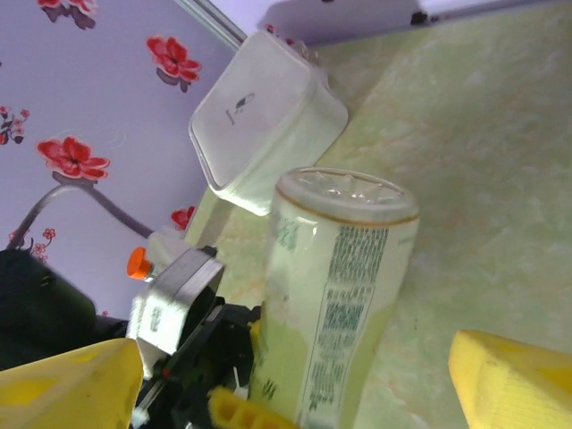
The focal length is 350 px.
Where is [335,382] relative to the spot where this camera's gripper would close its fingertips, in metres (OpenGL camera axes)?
(0.021, -0.045, -0.076)

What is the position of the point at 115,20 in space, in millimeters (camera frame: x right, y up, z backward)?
(-311, 351, -620)

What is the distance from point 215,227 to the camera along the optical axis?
0.645m

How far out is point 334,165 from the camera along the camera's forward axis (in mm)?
496

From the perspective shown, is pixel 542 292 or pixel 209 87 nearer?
pixel 542 292

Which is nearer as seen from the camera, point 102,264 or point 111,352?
point 111,352

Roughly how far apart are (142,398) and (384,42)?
1.745 ft

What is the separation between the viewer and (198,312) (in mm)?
202

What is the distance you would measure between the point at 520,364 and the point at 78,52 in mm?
738

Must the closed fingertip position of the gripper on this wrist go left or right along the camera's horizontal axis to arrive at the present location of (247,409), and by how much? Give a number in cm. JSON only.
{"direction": "left", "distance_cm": 2.4}

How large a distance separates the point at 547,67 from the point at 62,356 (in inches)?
17.67

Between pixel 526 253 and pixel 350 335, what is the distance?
0.236 m

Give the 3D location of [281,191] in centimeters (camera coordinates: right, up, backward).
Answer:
(-0.3, 1.0, -14.5)

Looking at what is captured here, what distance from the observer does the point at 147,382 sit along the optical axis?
196 millimetres

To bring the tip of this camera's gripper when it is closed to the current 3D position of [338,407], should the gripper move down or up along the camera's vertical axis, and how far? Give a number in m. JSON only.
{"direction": "down", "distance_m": 0.062}

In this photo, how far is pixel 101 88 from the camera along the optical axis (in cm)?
63.1

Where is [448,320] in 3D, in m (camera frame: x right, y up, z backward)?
(0.152, -0.100, -0.328)

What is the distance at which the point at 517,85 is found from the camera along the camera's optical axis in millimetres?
361

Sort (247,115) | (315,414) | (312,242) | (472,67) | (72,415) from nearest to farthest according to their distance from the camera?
(72,415) < (312,242) < (315,414) < (472,67) < (247,115)

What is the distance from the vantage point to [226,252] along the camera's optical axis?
1.958ft

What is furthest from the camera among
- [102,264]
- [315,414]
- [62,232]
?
[102,264]

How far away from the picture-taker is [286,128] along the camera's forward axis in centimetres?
46.0

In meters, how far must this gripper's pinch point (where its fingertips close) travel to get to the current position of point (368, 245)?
0.058

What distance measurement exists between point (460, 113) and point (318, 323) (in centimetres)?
34.2

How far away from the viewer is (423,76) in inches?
17.53

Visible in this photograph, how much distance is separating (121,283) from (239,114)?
0.459 metres
